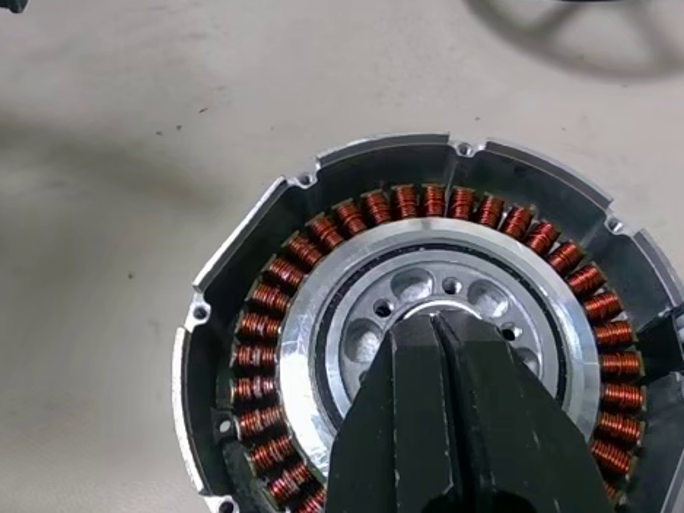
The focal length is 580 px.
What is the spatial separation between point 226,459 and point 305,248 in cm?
4.2

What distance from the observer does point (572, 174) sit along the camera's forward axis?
0.12m

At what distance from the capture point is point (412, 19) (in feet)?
0.56

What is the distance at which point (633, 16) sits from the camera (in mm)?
171

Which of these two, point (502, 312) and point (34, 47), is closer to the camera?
point (502, 312)

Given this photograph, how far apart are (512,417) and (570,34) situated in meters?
0.14

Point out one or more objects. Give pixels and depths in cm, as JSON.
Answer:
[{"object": "motor housing", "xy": [273, 359], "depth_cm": 10.6}]

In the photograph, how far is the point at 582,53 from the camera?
0.17m

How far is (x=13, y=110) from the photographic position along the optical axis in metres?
0.16

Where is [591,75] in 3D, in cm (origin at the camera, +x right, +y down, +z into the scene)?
(7.2, -5.2, 16.2)

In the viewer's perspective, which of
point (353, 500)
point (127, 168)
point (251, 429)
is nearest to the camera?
point (353, 500)

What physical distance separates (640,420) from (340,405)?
0.183ft

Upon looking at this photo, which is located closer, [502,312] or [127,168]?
[502,312]

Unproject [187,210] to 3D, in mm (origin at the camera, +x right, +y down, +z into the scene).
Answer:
(-38, -11, 145)

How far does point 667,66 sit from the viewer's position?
0.535 feet

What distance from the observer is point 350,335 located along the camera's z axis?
107 millimetres

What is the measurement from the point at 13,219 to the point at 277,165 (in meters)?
0.07

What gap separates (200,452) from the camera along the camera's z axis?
9.4cm
